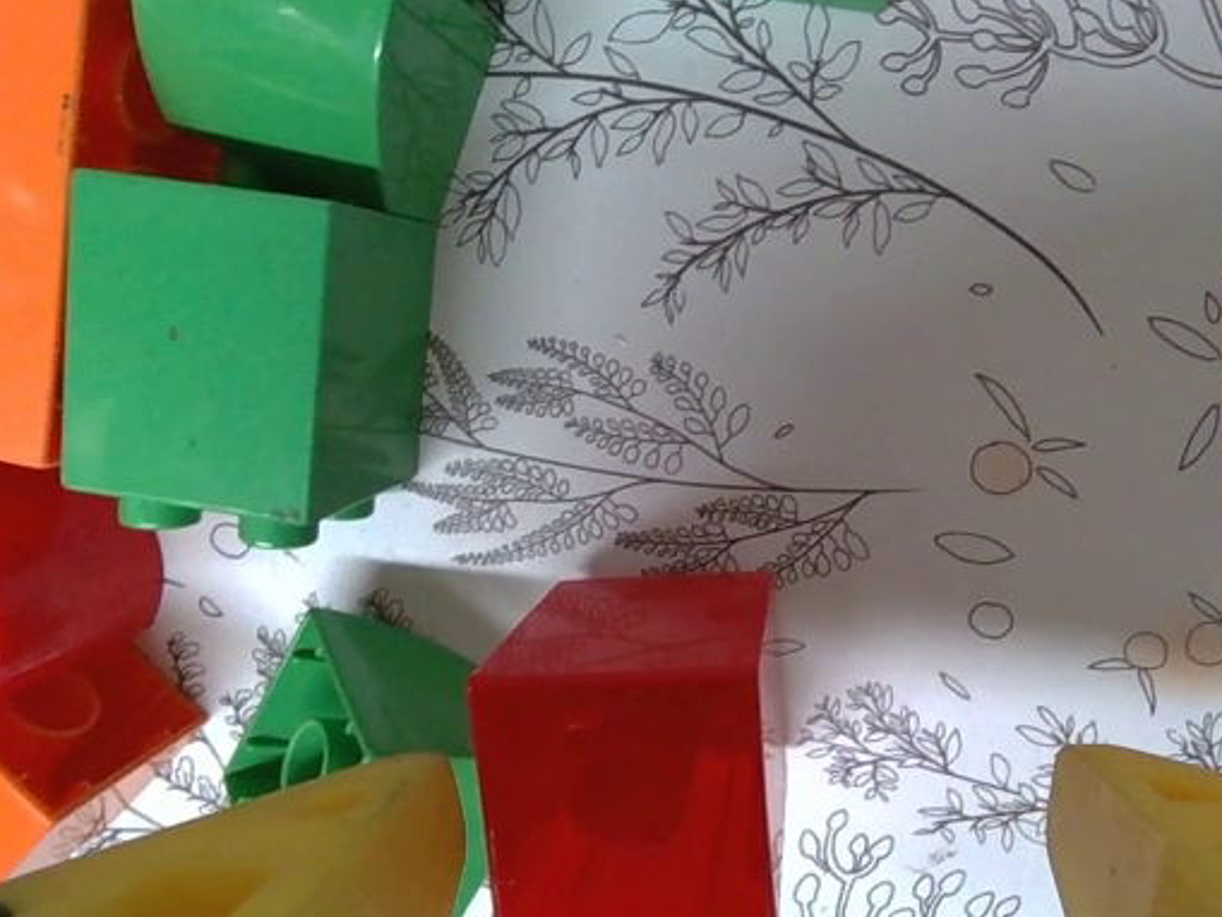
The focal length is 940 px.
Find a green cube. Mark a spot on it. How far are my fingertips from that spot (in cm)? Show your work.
Where the fingertips would meet: pixel (755, 793), depth ≈ 9.3 cm
Green cube: pixel (246, 354), depth ≈ 10.8 cm
Forward = object depth - fingertip depth = 10.8 - 9.3 = 1.5 cm
Right of the fingertips ≈ -5.9 cm
Down from the fingertips ≈ -4.5 cm
Total distance = √(forward² + right² + down²) = √(1.5² + (-5.9)² + (-4.5)²) = 7.6 cm
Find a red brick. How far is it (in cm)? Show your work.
Pixel: (623, 762)
Edge pixels: (475, 762), (768, 756)
Apparent size = √((768 - 475)² + (762 - 756)²) = 293 px
Actual size ≈ 3.2 cm
Depth = focal length · actual size / apparent size = 940 · 3.2 / 293 = 10.3 cm
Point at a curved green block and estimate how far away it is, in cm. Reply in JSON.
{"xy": [306, 18], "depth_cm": 10.4}
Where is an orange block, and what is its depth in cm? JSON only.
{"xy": [18, 174], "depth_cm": 10.7}
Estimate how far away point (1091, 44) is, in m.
0.127
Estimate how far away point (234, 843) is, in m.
0.072
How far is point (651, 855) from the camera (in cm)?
10.1
